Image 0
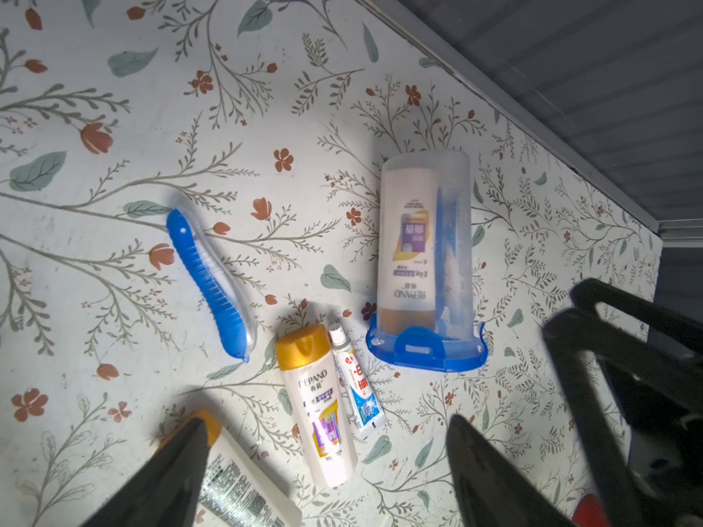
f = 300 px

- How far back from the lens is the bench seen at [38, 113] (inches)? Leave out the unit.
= 5.8
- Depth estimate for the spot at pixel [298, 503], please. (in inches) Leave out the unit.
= 9.6
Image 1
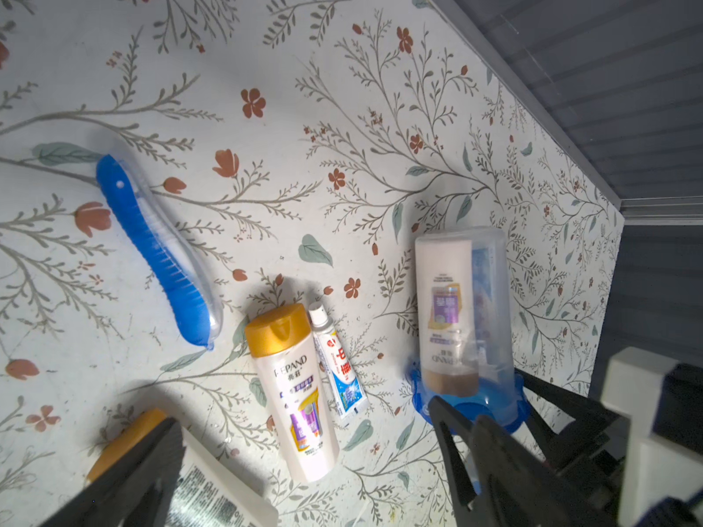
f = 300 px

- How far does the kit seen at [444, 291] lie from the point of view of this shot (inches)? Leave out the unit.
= 9.1
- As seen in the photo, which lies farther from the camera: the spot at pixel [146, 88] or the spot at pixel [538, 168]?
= spot at pixel [538, 168]
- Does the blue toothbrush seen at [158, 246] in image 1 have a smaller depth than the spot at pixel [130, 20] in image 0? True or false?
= True.
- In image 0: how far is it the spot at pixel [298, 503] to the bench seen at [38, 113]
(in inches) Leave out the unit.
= 12.3
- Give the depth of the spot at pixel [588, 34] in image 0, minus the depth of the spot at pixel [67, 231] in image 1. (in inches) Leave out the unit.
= 6.7
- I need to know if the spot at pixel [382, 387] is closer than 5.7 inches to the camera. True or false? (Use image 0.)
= False.
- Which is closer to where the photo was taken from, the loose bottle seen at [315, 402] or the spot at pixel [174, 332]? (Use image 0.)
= spot at pixel [174, 332]
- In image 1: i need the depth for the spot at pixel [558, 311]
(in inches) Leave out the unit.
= 19.0
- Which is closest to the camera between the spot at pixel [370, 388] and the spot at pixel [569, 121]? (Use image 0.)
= spot at pixel [370, 388]
